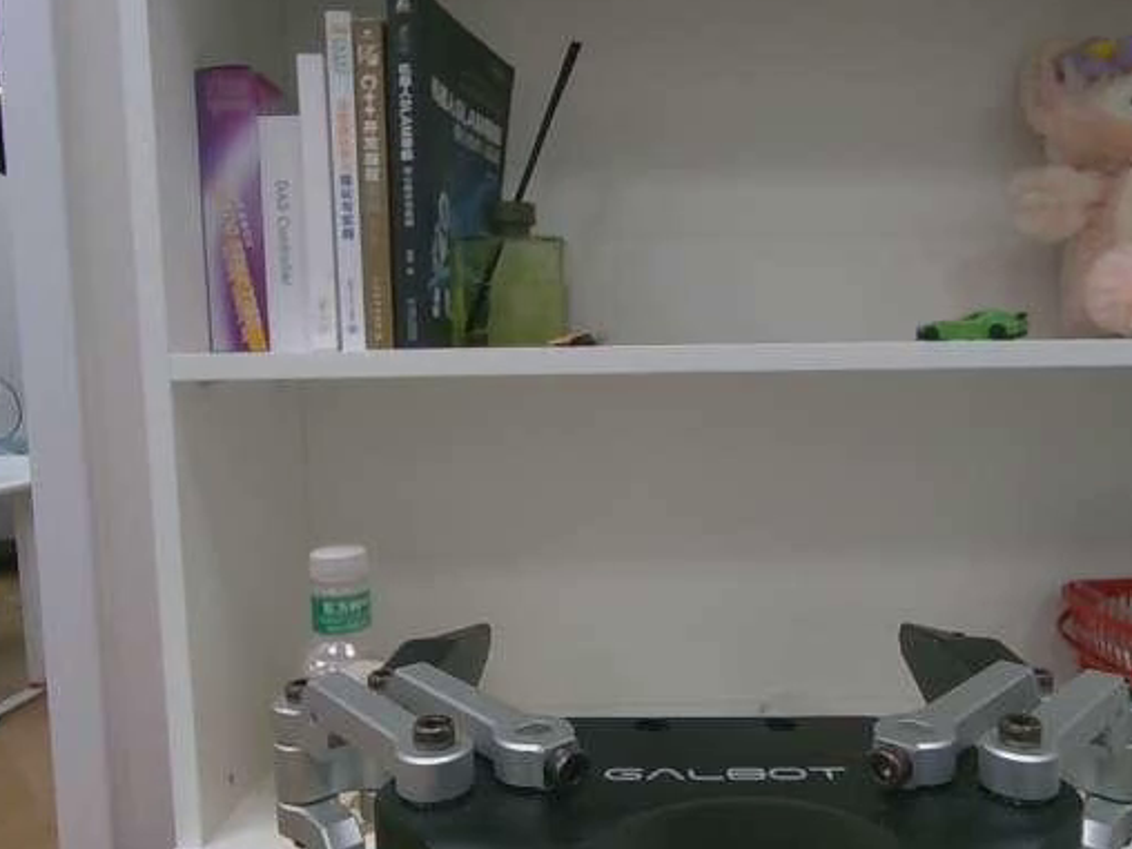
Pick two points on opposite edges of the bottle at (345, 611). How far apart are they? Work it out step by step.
Actual size: about 3.9 cm
Edge pixels: (312, 610), (370, 613)
Size in the image = sqrt((370 - 312)^2 + (613 - 610)^2) = 58 px
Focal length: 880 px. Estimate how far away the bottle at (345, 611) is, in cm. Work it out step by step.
Depth = focal length * actual size / size in the image = 880 * 3.9 / 58 = 59.2 cm
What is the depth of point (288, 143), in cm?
62.0
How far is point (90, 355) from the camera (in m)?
0.816
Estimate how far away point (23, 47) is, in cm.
78.4
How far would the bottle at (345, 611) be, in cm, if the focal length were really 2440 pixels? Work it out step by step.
Depth = focal length * actual size / size in the image = 2440 * 3.9 / 58 = 164.1 cm
